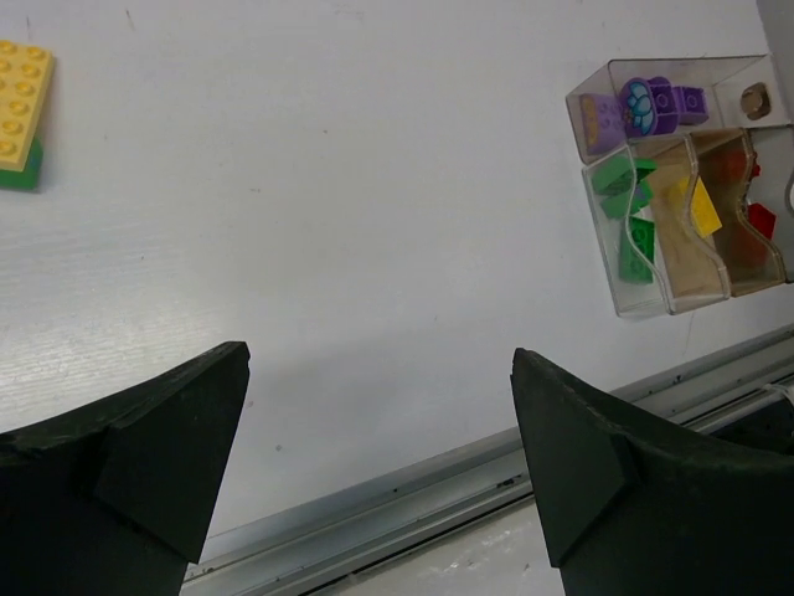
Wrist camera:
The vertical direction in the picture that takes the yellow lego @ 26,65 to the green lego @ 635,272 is down.
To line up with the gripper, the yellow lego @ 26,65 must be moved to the right in this image.
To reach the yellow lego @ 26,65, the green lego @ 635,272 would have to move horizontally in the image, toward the left.
